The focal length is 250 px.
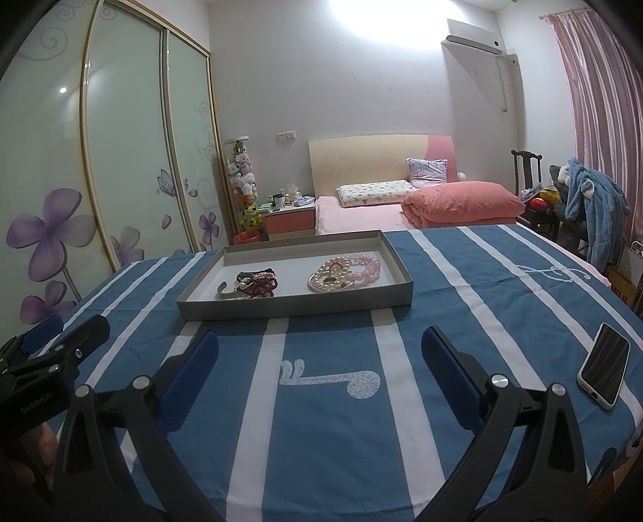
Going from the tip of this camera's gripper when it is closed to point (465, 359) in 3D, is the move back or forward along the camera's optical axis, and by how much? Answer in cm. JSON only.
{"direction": "back", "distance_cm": 5.4}

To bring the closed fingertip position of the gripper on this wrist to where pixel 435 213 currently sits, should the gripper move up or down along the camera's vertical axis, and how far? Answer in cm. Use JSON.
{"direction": "up", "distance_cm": 28.4}

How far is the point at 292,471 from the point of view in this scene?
0.432ft

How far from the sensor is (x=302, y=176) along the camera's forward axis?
2.272 m

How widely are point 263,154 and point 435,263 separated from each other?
2.198 meters

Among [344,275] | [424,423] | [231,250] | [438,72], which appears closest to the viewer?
[424,423]

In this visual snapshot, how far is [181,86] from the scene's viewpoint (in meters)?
1.333

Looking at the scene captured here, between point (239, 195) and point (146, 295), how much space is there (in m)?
1.937

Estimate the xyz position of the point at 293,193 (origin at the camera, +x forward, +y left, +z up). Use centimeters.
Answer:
(221.4, 24.1, 63.3)

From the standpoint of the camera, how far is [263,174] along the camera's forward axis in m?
2.254

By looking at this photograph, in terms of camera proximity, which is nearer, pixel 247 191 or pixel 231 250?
pixel 231 250

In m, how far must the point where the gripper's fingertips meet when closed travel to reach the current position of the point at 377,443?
0.112

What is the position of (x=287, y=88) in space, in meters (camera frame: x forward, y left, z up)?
(1.909, 0.305, 1.645)

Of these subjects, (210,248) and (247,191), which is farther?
(247,191)

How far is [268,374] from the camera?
0.743 ft

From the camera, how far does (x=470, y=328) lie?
23.8 cm

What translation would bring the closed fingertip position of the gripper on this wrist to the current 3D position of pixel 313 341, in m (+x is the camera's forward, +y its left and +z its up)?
(0.136, 0.008, -0.052)

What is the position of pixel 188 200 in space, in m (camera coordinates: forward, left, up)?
(1.575, 0.954, 0.446)

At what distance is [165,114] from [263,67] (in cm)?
117.3

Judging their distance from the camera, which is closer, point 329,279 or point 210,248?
point 329,279

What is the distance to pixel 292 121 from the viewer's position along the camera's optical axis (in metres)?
2.053

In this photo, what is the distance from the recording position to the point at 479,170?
2185mm

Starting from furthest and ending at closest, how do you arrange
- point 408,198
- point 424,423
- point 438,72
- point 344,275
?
point 438,72 → point 408,198 → point 344,275 → point 424,423

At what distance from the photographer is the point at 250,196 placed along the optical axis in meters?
2.155

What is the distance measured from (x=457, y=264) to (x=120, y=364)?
1.768 ft

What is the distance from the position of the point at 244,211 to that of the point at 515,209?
217.2 cm

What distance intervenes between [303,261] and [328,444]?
1.099ft
